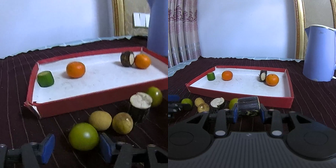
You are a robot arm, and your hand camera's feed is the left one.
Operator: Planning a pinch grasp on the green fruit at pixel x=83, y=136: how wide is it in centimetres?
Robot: 3.2 centimeters
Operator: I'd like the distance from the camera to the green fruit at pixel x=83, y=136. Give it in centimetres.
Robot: 14.0 centimeters
